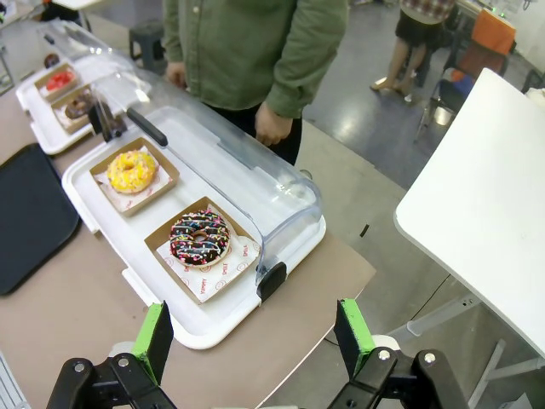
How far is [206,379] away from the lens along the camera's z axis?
383mm

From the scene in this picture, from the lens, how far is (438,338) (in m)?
1.26

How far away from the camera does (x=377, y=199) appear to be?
1705 millimetres

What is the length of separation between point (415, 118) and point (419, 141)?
11.20 inches

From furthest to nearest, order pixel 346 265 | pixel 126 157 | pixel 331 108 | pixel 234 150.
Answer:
1. pixel 331 108
2. pixel 126 157
3. pixel 346 265
4. pixel 234 150

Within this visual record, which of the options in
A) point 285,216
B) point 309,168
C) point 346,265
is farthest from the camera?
point 309,168

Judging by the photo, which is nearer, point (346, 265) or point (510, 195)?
point (346, 265)

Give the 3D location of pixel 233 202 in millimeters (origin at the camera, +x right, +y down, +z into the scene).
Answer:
(-42, -9, 328)

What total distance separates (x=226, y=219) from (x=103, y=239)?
225 mm

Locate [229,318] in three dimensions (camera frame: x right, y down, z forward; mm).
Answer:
(-60, 149, 408)

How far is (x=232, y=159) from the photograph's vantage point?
37.8 cm

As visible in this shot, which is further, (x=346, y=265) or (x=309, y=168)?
(x=309, y=168)

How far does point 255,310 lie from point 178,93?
0.37 meters

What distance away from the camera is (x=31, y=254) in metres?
0.45

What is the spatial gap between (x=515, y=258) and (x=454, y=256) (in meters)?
0.20

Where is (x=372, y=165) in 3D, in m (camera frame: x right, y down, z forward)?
(0.629, -0.286, 1.857)

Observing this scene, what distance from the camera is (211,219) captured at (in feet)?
1.57

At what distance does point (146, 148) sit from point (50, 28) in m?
0.54

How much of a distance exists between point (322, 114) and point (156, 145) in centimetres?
168.3

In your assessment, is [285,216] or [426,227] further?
[426,227]

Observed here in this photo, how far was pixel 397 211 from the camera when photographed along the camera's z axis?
0.58m

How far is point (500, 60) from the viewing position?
1.62m

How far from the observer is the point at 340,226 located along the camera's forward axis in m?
1.58
